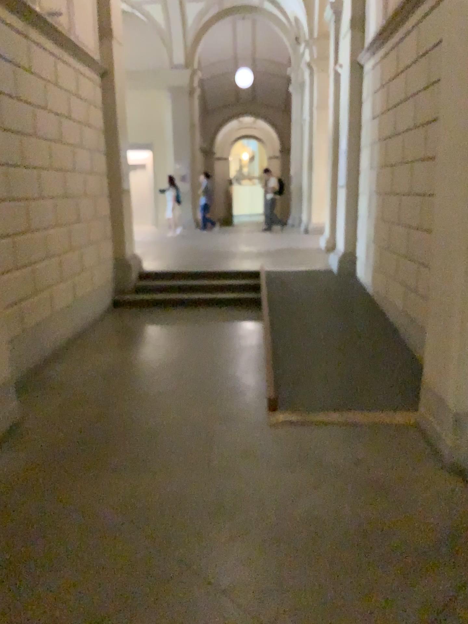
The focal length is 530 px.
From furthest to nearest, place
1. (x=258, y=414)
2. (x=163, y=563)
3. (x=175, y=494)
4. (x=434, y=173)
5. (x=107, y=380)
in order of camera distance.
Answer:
(x=107, y=380) → (x=258, y=414) → (x=434, y=173) → (x=175, y=494) → (x=163, y=563)

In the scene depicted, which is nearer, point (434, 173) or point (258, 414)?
point (434, 173)

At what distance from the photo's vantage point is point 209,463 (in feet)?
9.86

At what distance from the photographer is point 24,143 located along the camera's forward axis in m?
4.47

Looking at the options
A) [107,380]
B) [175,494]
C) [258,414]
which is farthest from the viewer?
[107,380]

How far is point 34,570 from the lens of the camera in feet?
7.11

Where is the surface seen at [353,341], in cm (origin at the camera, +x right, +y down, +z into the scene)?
(111, 33, 488)

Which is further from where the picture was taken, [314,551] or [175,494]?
[175,494]

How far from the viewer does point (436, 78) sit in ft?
9.94

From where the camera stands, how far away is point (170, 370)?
4.57 meters

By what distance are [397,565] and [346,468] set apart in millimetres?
784

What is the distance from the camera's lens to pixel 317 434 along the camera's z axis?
3352 mm

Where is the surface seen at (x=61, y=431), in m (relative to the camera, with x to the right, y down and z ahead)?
(-1.12, 0.82, 3.43)

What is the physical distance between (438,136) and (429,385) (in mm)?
1468

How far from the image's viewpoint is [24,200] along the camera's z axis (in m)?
4.47

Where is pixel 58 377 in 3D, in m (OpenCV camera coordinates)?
(-1.45, 0.60, 4.39)

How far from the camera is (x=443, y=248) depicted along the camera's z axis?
117 inches

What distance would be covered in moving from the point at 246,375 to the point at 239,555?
7.39ft

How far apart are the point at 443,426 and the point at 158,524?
1679 mm

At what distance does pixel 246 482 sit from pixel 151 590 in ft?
2.81

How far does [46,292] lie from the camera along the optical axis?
491 centimetres

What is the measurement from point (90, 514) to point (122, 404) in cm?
135
